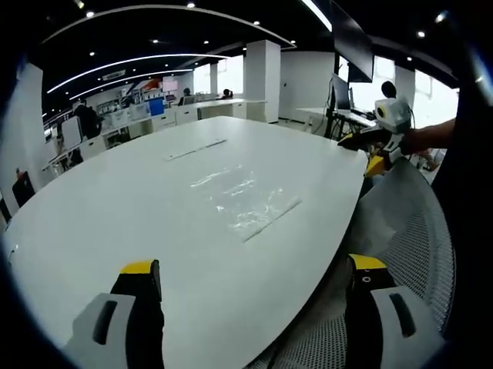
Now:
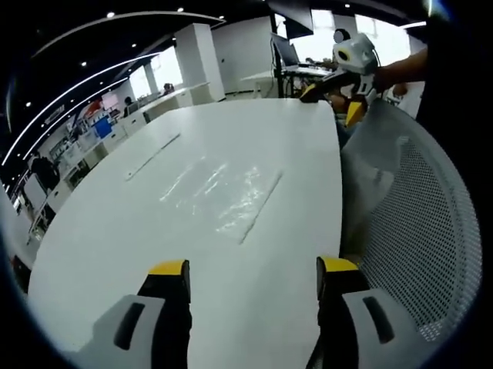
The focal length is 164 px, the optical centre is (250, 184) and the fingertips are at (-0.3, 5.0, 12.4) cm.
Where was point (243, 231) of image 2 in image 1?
[250, 233]
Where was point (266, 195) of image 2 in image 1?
[281, 213]
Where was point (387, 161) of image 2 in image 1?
[395, 218]
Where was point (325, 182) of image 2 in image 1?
[334, 220]
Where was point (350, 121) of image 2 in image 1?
[370, 172]
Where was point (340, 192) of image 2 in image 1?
[344, 232]
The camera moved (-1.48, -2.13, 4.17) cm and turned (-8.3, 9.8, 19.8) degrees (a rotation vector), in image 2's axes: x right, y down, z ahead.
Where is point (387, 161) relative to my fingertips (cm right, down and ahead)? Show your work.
In image 1: (395, 218)
Lens distortion: too large to triangulate
Depth by eye ≈ 19.1 cm
Right of the camera ≈ 22.1 cm
Down from the camera ≈ -3.9 cm
Offset = (right, down, depth) - fingertips = (22.1, -3.9, 19.1) - (-0.3, 5.0, 12.4) = (22.4, -8.9, 6.7) cm
Is that point where the fingertips would close? no
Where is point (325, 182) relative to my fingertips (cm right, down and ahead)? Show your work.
In image 1: (334, 220)
Lens distortion: too large to triangulate
Depth by eye ≈ 28.9 cm
Right of the camera ≈ 14.3 cm
Down from the camera ≈ -0.5 cm
Offset = (right, down, depth) - fingertips = (14.3, -0.5, 28.9) - (-0.3, 5.0, 12.4) = (14.6, -5.5, 16.5) cm
Is that point where the fingertips would close? no
